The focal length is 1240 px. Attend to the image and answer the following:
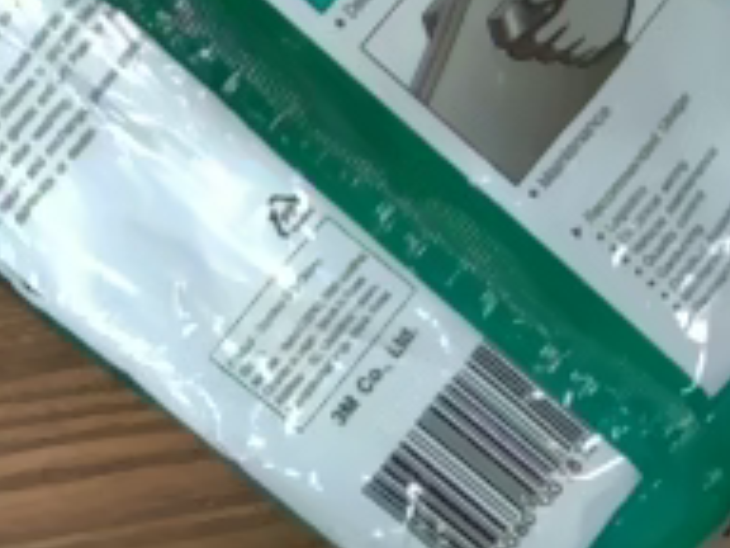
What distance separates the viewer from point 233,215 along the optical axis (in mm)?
221

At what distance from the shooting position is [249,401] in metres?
0.23

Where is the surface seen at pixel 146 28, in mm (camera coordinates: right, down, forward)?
(-39, -43, 214)

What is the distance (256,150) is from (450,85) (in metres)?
0.04

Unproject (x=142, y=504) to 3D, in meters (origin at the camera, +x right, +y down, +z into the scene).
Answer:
(-0.046, 0.047, 0.253)

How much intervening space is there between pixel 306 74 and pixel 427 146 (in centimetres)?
2.6

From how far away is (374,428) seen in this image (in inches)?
9.07

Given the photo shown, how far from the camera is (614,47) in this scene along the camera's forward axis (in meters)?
0.23

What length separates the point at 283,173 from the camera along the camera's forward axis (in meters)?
0.22

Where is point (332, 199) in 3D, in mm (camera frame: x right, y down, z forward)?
(-6, -13, 223)

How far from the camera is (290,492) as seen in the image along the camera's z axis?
231 mm

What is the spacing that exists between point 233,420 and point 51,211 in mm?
51

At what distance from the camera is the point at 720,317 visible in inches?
9.56

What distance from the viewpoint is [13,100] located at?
0.21 metres

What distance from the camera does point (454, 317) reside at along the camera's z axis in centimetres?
23.0

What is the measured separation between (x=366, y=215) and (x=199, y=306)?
3.4 cm
